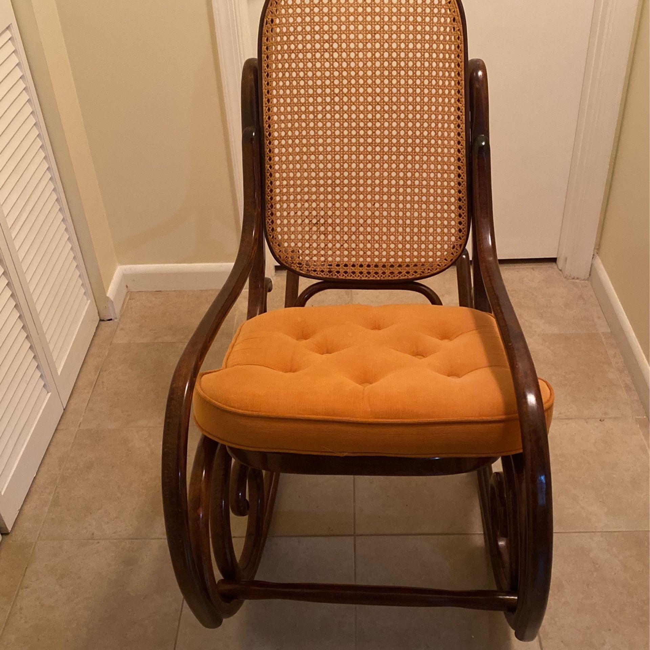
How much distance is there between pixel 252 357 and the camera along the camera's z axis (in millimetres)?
1178

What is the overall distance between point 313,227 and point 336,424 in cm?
54

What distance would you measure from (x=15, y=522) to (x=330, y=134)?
40.4 inches

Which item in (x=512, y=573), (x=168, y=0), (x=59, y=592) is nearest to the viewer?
(x=512, y=573)

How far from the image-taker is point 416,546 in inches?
56.5

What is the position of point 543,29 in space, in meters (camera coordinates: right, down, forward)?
(0.55, -0.74, 1.81)

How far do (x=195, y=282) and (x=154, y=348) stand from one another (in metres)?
0.29

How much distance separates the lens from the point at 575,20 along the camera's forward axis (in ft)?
5.88

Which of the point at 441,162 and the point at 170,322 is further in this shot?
the point at 170,322

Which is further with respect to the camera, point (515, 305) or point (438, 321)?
point (515, 305)

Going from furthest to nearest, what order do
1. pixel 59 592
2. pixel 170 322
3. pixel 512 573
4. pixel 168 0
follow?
1. pixel 170 322
2. pixel 168 0
3. pixel 59 592
4. pixel 512 573

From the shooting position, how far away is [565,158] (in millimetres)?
2012

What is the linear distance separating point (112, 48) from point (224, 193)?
0.46m

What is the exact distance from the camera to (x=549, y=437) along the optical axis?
5.43 feet

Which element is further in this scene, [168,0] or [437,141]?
[168,0]

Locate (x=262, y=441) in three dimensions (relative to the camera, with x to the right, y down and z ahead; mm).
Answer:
(-91, 171, 1052)

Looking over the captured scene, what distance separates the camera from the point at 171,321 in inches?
80.9

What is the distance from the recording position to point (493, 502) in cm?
137

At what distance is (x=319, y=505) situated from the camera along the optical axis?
1.53m

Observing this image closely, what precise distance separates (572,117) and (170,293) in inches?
49.0

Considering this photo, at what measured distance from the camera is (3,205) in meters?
1.51

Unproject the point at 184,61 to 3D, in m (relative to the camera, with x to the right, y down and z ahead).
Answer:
(-0.35, -0.66, 1.82)

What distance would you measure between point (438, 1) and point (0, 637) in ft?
4.60
